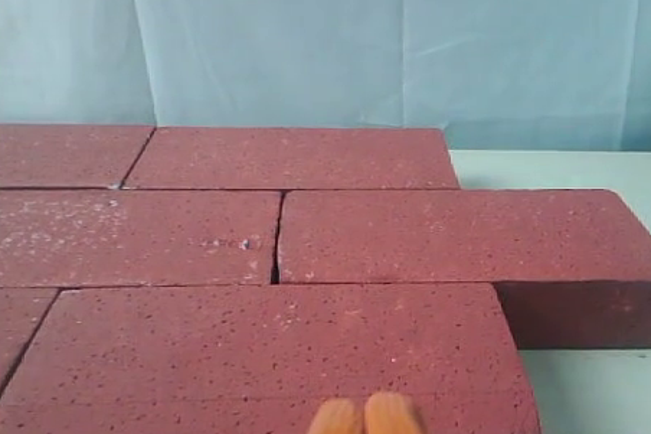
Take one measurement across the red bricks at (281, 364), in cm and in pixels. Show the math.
Actual span: about 23.5 cm
Endpoints: (17, 370), (520, 359)
Span in the image = sqrt((520 - 17)^2 + (370 - 359)^2) = 503 px
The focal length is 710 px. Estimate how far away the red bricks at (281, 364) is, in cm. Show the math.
Depth = focal length * actual span / span in the image = 710 * 23.5 / 503 = 33.2 cm
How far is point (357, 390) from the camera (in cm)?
32.4
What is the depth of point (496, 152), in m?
0.688
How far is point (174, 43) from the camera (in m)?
0.667
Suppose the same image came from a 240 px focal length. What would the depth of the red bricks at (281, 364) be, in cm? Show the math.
Depth = focal length * actual span / span in the image = 240 * 23.5 / 503 = 11.2 cm
